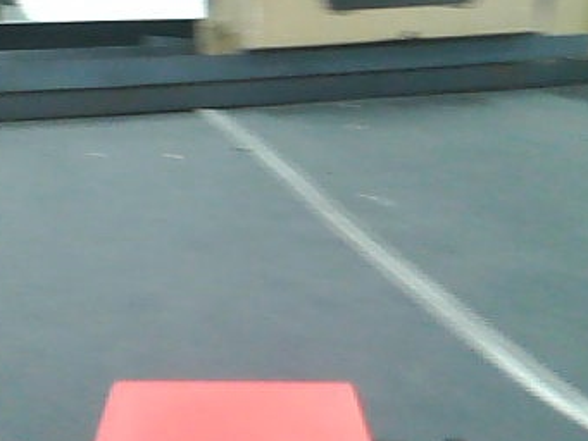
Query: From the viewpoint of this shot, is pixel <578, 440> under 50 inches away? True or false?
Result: true
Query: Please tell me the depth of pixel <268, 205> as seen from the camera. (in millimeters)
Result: 886 millimeters
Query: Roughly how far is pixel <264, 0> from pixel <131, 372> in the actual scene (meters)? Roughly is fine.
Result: 0.79 meters
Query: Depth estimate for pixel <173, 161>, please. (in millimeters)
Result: 1031 millimeters
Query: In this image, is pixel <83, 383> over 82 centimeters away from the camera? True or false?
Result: false
